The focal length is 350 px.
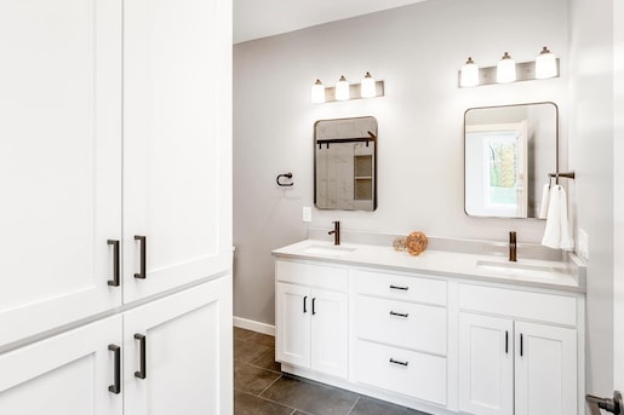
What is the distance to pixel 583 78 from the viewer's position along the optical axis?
67.9 inches

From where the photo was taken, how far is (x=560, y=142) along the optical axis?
2.23 meters

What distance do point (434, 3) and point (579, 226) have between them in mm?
1849

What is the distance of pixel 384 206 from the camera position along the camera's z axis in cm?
284

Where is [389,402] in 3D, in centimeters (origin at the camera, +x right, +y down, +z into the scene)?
(51, 127, 235)

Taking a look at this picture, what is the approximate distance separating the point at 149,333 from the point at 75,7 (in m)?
0.91

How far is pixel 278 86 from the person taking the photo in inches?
128

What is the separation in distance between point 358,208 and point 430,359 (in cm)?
124

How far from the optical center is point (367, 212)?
9.55ft

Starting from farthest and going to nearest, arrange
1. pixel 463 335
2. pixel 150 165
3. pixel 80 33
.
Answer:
1. pixel 463 335
2. pixel 150 165
3. pixel 80 33

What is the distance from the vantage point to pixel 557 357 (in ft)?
6.09

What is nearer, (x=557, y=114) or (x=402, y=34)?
(x=557, y=114)

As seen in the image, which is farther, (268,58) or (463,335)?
(268,58)

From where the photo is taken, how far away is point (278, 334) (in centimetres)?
268

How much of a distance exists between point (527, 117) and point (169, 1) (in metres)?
2.25

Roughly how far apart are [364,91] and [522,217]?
58.2 inches

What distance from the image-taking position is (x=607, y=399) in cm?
76

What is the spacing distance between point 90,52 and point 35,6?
134mm

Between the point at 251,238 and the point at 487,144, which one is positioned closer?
the point at 487,144

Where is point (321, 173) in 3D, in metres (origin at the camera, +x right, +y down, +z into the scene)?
(0.09, -0.30, 3.08)

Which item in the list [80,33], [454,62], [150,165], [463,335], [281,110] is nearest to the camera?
[80,33]

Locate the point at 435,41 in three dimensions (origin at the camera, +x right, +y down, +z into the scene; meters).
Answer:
(0.93, -1.25, 2.56)

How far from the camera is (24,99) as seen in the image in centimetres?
78
